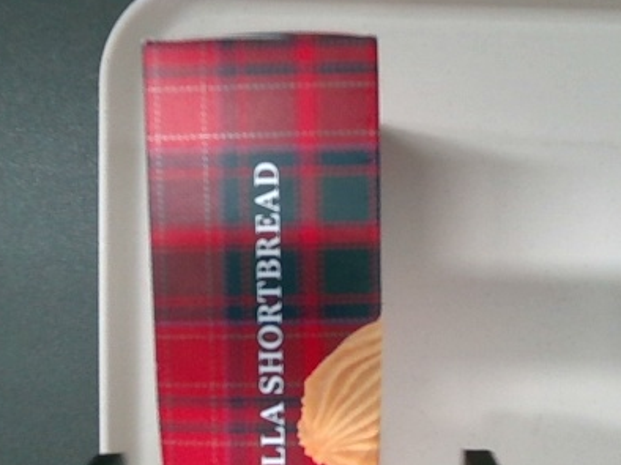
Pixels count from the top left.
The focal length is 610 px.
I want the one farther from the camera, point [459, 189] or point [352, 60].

point [459, 189]

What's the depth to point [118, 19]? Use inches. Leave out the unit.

8.4

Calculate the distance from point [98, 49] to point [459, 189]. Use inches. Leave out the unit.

5.2

